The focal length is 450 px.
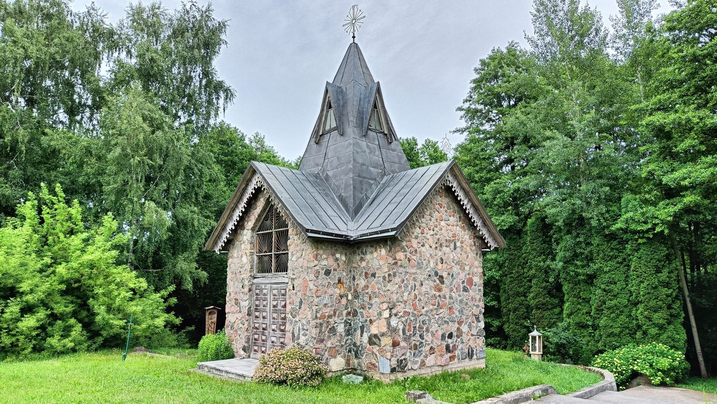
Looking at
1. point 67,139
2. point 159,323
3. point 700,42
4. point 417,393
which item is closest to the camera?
point 417,393

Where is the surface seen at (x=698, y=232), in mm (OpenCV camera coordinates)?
(12564, 1140, 16484)

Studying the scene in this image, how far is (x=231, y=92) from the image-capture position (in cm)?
2236

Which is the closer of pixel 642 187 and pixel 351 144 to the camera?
pixel 351 144

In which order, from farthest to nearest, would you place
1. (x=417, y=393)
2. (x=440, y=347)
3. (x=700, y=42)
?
(x=700, y=42), (x=440, y=347), (x=417, y=393)

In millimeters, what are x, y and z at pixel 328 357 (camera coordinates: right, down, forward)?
(-641, 3351, 9625)

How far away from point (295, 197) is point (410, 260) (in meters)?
3.09

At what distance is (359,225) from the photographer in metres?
10.6

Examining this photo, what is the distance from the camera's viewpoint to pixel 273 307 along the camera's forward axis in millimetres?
11148

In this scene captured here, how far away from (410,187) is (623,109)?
10.4 meters

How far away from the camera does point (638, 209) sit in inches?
542

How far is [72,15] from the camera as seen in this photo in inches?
802

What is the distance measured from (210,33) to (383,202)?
15.1 m

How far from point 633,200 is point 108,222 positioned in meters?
17.3

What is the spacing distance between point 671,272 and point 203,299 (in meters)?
21.4

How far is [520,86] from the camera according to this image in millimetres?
19938

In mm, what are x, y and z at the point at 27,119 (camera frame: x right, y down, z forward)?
(-13403, -3353, 18062)

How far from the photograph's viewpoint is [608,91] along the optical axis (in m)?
16.7

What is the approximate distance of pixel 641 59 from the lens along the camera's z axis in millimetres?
15719

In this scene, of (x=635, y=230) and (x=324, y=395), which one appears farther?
(x=635, y=230)

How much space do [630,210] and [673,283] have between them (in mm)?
2492

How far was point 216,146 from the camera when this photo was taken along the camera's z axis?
25.0 metres

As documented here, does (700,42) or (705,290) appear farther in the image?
(705,290)
